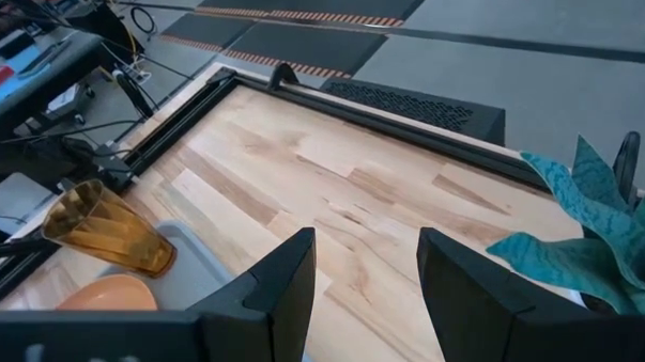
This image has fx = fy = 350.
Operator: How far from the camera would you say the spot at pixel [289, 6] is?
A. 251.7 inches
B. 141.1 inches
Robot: B
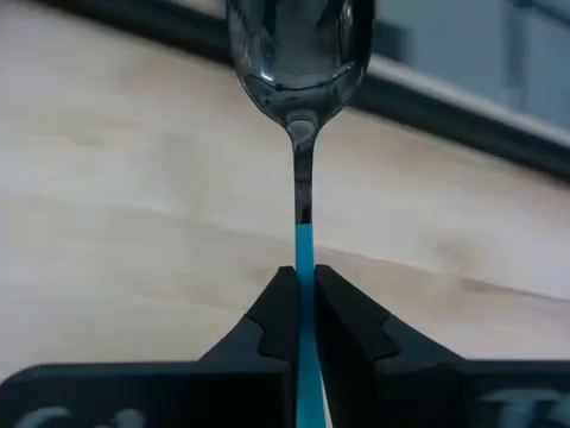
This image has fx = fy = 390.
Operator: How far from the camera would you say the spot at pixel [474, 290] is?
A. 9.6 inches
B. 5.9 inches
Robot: A
